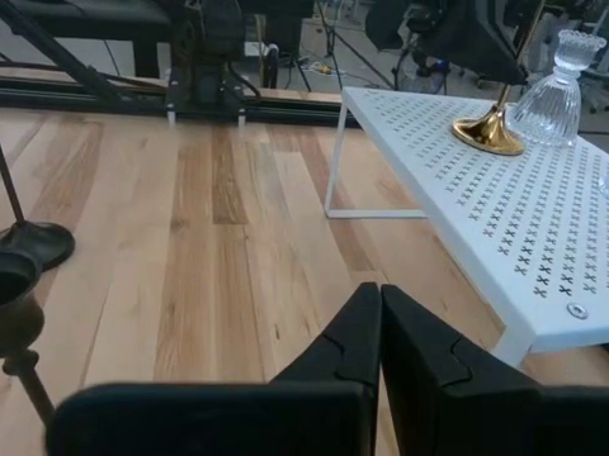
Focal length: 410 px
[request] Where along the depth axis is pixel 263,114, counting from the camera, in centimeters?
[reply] 68.9
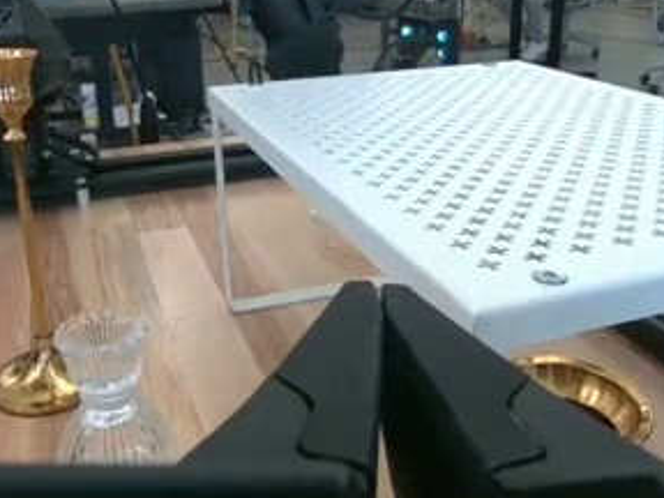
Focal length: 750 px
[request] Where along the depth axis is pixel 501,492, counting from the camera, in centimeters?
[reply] 5.8
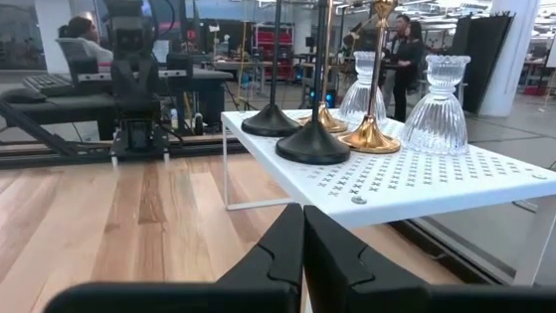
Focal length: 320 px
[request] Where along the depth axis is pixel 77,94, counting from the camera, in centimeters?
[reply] 106.0
